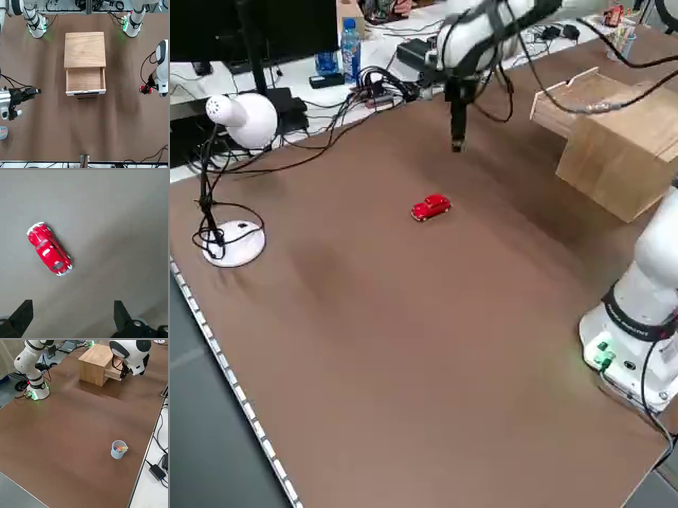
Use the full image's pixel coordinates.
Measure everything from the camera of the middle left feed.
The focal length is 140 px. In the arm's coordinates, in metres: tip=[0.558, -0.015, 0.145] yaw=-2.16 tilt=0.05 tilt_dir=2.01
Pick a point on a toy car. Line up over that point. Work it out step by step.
Toy car: at (50, 250)
Where the gripper would land: (80, 270)
Error right in the image ≈ -0.055 m
Error up in the image ≈ 0.045 m
Image right, in the arm's axes = (cos(yaw), sin(yaw)) = (cos(-2.16), sin(-2.16)) = (-0.556, -0.831)
Image up, in the arm's axes = (-sin(yaw), cos(yaw)) = (0.831, -0.556)
Move = error right × image right + error up × image up = -0.055 × (-0.556, -0.831) + 0.045 × (0.831, -0.556) = (0.068, 0.021) m
Goal = tip + move = (0.558, -0.015) + (0.068, 0.021) = (0.626, 0.006) m
Distance to move = √(0.068² + 0.021²) = 0.071 m
Lined up already (within 0.02 m)? 0.071 ≥ 0.02, so no
